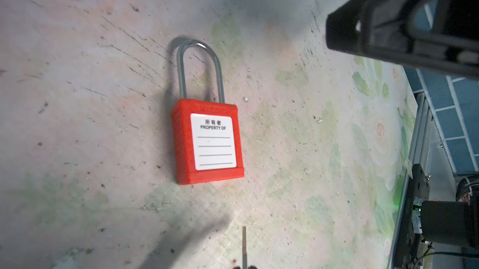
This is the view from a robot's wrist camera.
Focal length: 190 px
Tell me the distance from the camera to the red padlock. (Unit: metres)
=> 0.114 m
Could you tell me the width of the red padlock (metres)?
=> 0.041 m
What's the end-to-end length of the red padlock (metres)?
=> 0.096 m
